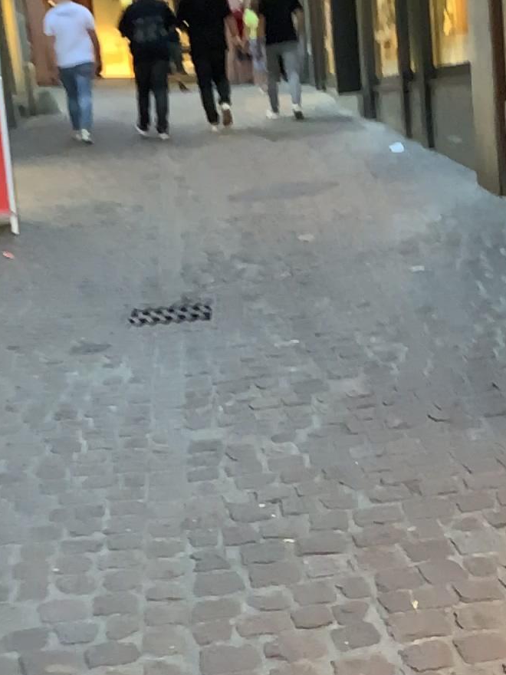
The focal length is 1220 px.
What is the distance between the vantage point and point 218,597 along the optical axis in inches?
102

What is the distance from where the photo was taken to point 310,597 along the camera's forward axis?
2.55 m

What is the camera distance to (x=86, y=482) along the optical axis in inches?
130

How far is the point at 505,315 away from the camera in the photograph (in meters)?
4.45

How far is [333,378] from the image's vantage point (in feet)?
13.0

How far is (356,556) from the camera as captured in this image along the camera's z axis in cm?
271

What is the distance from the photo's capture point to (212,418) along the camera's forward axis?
3723mm

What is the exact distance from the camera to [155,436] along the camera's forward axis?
3.62 metres
